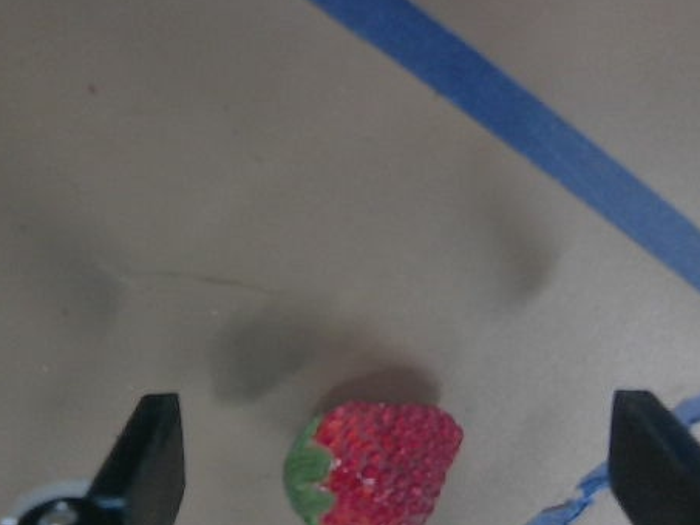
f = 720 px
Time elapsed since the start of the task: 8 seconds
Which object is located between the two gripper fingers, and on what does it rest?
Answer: The strawberry is between the two gripper fingers, resting on the greyish-brown surface.
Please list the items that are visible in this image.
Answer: A strawberry, blue tape, a twisted blue strip, dark gripper fingers
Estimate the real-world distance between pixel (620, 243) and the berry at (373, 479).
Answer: about 6.8 cm
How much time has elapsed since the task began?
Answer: The elapsed time since the task began is 8 seconds.
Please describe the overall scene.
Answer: The view shows a plain greyish-brown surface with soft shadows across it. A red strawberry with a green top lies near the bottom edge, between two dark gripper fingers. A straight blue strip crosses the upper right, and a twisted blue strip appears at the lower right.
